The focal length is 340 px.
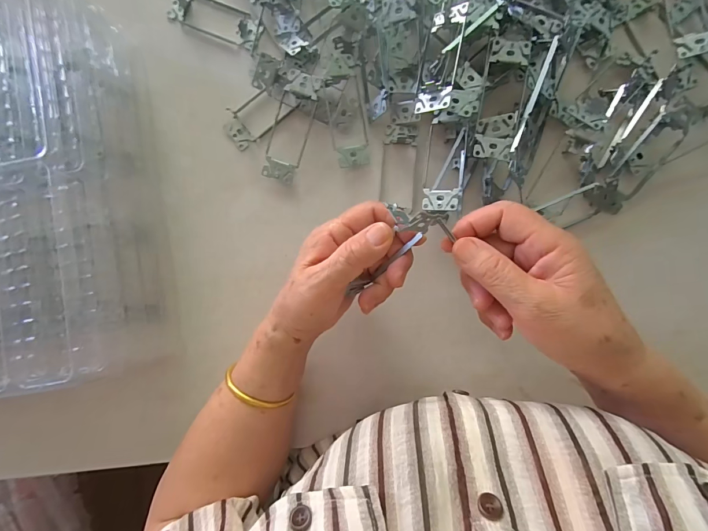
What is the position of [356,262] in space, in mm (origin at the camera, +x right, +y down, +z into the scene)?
(1, -2, 237)

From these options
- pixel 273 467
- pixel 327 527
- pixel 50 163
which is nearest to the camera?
pixel 327 527

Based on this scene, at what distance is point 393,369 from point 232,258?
0.677ft

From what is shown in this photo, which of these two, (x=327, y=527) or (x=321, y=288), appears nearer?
(x=327, y=527)

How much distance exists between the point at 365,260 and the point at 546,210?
0.208 meters

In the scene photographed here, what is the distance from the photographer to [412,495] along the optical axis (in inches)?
7.44

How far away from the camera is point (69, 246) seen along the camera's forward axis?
11.37 inches

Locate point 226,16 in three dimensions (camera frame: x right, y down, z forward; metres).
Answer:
(-0.138, -0.269, 0.373)

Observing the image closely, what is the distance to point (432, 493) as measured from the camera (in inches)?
7.44

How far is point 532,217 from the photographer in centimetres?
23.1

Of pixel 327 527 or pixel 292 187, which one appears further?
pixel 292 187

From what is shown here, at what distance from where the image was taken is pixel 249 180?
1.199 feet

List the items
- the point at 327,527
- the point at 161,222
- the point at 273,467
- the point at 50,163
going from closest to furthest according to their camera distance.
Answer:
the point at 327,527 < the point at 50,163 < the point at 273,467 < the point at 161,222

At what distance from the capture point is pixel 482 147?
0.318m

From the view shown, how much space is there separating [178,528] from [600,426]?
29.5cm

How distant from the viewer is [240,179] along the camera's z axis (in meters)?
0.366

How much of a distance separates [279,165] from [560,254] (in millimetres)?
266

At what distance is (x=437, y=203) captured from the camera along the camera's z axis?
328 millimetres

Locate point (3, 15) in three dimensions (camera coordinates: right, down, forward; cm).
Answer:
(-29.9, -21.3, 29.4)

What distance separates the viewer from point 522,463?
0.657ft

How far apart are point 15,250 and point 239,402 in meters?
0.221

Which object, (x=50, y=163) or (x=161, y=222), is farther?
(x=161, y=222)

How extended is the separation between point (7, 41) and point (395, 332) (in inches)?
17.08
